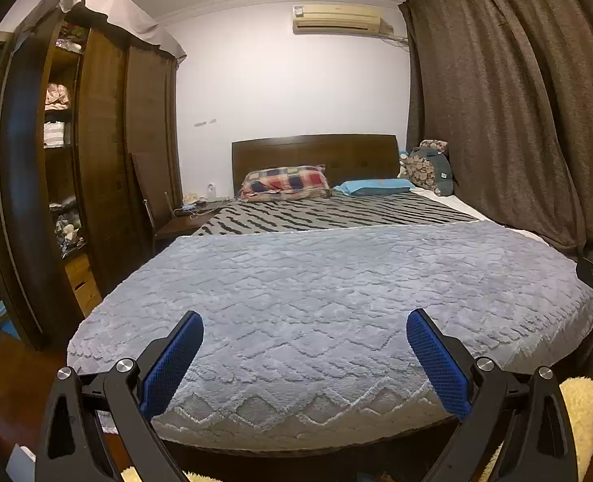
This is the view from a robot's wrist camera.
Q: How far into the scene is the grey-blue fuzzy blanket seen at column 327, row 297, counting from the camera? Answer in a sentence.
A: The camera is separated from the grey-blue fuzzy blanket seen at column 327, row 297 by 20.1 in.
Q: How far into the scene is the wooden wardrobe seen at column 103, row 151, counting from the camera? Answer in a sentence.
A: The camera is separated from the wooden wardrobe seen at column 103, row 151 by 42.7 in.
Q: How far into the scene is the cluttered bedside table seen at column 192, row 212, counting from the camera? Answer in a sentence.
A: The camera is separated from the cluttered bedside table seen at column 192, row 212 by 72.4 in.
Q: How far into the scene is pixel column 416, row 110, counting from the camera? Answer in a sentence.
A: The camera is separated from pixel column 416, row 110 by 72.4 in.
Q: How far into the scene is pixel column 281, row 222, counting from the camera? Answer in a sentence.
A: The camera is separated from pixel column 281, row 222 by 48.2 in.
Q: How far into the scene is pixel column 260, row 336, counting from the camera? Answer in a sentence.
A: The camera is separated from pixel column 260, row 336 by 15.7 in.
